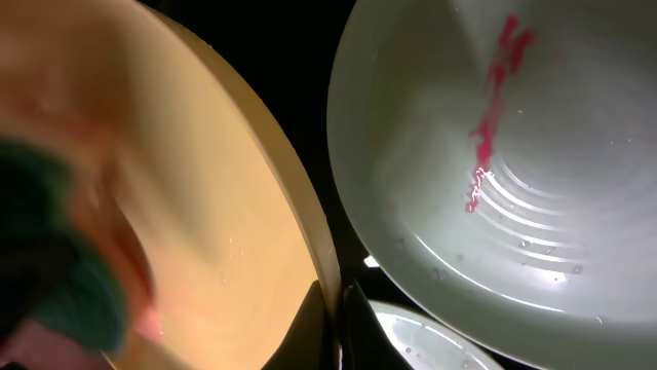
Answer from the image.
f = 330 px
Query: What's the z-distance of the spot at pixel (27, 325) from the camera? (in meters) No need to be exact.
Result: ~0.12 meters.
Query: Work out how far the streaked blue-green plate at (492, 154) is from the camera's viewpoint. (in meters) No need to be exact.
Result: ~0.14 meters.
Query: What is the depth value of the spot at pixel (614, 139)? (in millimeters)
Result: ~121 millimeters.
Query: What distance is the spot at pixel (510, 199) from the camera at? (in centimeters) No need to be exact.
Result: ~15 centimeters.
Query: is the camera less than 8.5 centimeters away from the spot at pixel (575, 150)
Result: No.
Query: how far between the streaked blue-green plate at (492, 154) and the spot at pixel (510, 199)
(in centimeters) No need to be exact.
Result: ~2 centimeters.
